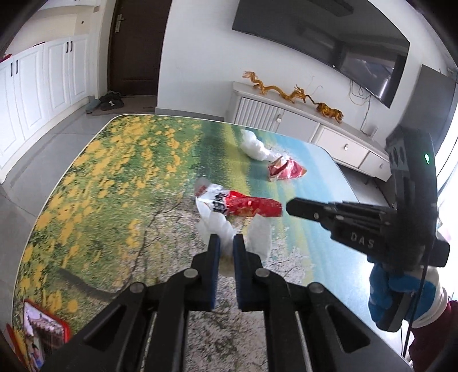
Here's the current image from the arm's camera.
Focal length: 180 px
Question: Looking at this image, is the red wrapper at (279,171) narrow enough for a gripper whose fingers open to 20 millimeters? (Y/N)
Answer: N.

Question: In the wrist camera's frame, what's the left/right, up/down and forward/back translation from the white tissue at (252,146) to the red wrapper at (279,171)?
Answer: Right: 41 millimeters, down: 46 millimeters and back: 24 millimeters.

